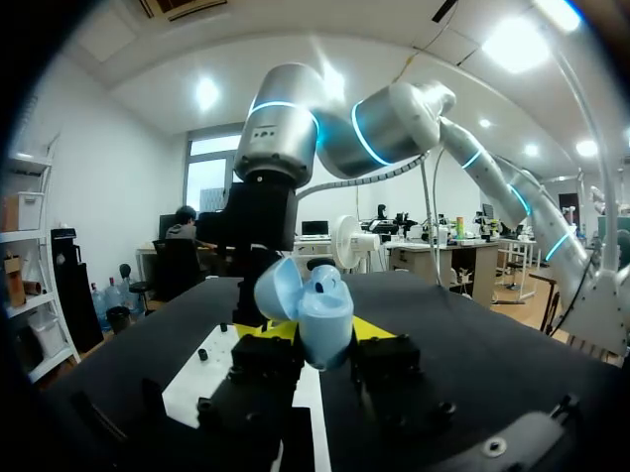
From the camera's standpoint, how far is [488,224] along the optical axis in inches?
53.31

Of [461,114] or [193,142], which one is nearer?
[461,114]

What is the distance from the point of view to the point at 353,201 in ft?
9.172

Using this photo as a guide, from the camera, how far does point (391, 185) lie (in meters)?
2.774

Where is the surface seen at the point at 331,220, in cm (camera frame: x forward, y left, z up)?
(280.7, -22.7, 20.8)

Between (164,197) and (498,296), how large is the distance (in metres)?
4.452

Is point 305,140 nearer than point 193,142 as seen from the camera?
Yes

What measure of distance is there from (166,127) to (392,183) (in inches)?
137.50

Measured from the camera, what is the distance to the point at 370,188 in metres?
2.783

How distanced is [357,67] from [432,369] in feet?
7.724

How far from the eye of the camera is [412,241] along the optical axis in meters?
1.750

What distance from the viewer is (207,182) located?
2864 millimetres

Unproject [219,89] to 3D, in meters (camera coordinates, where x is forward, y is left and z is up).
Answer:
(1.756, 1.100, 1.657)

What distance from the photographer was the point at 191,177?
2856mm

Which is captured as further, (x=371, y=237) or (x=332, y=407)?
(x=371, y=237)

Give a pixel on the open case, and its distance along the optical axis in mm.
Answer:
(314,312), 84 mm

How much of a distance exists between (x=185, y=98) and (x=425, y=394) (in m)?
2.885

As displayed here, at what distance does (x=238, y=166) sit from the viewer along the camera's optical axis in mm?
208
